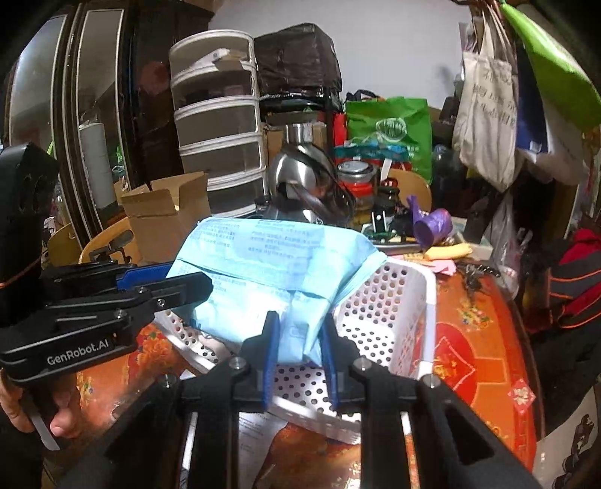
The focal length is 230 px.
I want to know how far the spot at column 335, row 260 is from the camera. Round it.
0.11 meters.
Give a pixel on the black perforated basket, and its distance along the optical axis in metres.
I can't find the black perforated basket in this picture.
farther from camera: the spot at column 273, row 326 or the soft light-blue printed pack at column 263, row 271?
the soft light-blue printed pack at column 263, row 271
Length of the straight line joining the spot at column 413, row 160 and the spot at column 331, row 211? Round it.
Looks like 0.70 meters.
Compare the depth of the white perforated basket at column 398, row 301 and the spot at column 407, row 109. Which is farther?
The spot at column 407, row 109 is further.
